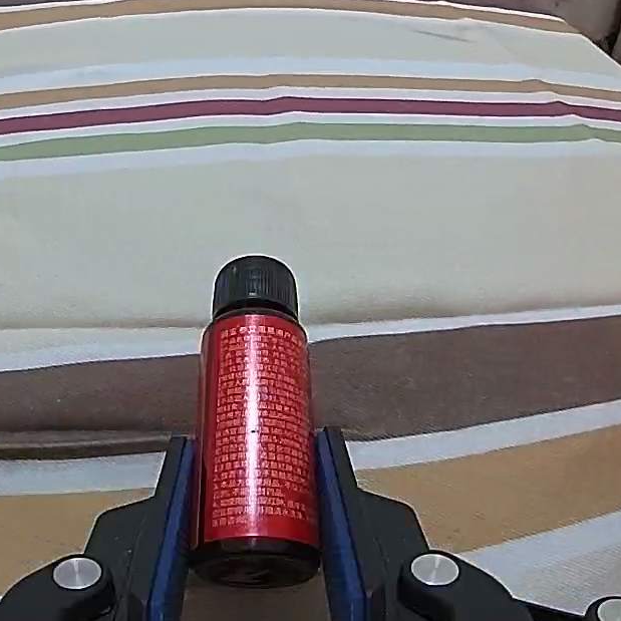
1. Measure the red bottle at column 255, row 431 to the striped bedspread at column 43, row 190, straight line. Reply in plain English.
The red bottle and the striped bedspread are 12.7cm apart.
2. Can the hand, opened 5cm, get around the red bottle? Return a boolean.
true
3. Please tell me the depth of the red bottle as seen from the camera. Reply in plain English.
The camera's distance to the red bottle comes out to 10.8cm.
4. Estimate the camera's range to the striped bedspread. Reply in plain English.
From the viewpoint of this photo, the striped bedspread is 19.5cm away.
